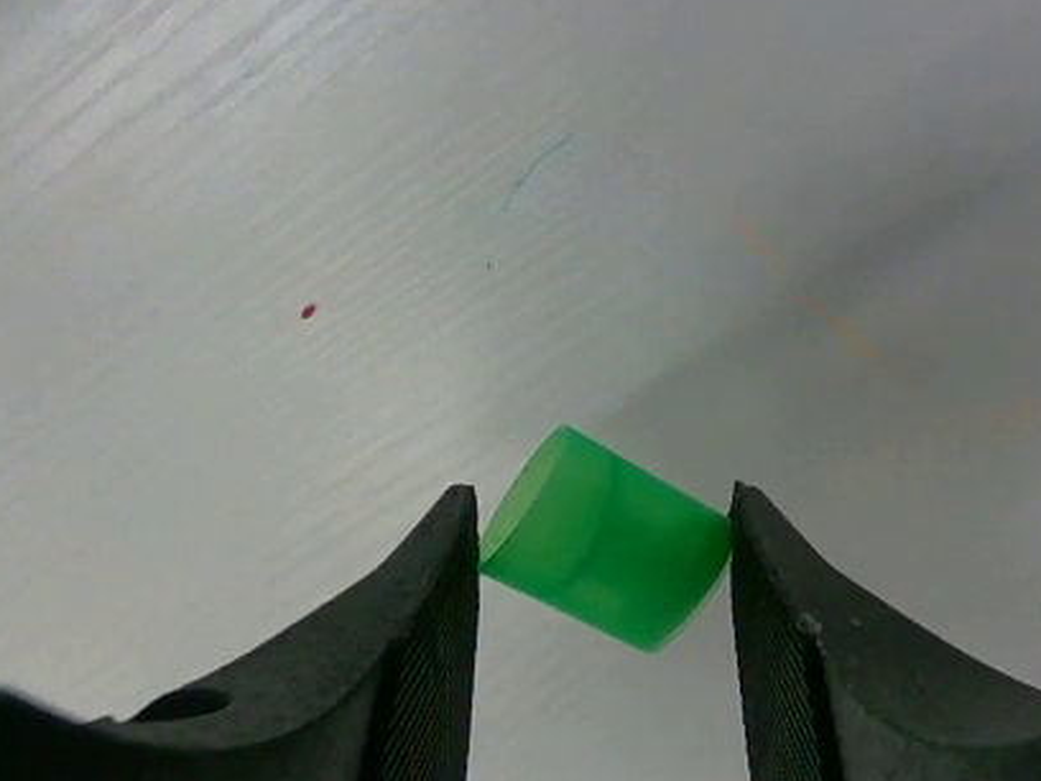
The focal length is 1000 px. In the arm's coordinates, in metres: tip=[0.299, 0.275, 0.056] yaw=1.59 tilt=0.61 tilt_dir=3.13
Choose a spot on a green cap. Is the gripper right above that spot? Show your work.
Green cap: at (590, 537)
Going straight down, the gripper lands at: (605, 518)
Gap right in the image ≈ -0.002 m
Gap up in the image ≈ -0.003 m
Image right, in the arm's axes = (cos(yaw), sin(yaw)) = (cos(1.59), sin(1.59)) = (-0.019, 1.000)
Image up, in the arm's axes = (-sin(yaw), cos(yaw)) = (-1.000, -0.019)
Move = gap right · image right + gap up · image up = -0.002 · (-0.019, 1.000) + (-0.003) · (-1.000, -0.019) = (0.003, -0.002) m
Target = tip + move = (0.299, 0.275) + (0.003, -0.002) = (0.302, 0.273) m
Length of the move = √(0.003² + (-0.002)²) = 0.004 m
Lined up (within 0.02 m)? 0.004 < 0.02, so yes
